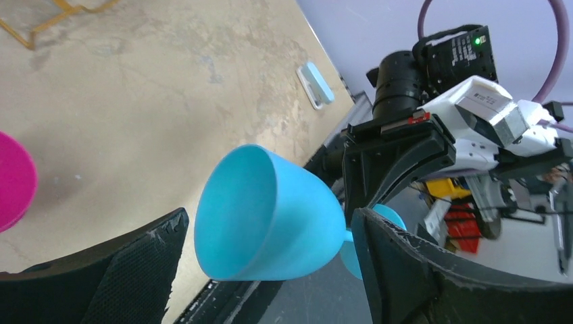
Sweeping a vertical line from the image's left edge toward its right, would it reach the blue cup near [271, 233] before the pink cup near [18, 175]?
no
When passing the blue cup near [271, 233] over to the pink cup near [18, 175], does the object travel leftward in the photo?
yes
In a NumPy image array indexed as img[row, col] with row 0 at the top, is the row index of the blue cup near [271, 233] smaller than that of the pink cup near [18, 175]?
no
